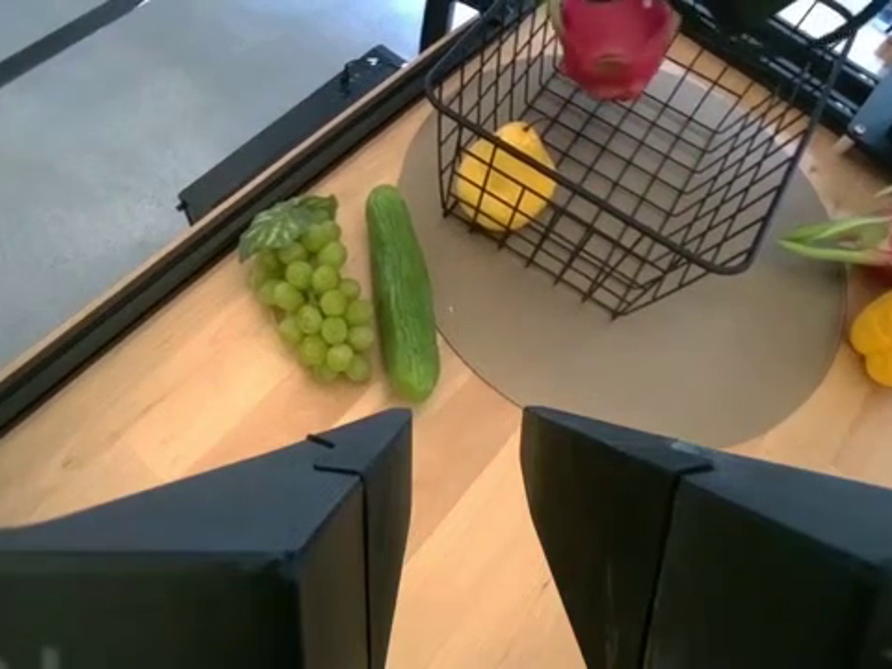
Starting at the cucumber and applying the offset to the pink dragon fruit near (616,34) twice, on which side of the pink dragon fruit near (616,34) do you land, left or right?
right
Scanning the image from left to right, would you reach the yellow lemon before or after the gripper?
after
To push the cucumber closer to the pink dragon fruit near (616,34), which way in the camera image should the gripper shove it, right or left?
right
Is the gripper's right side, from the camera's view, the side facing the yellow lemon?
yes
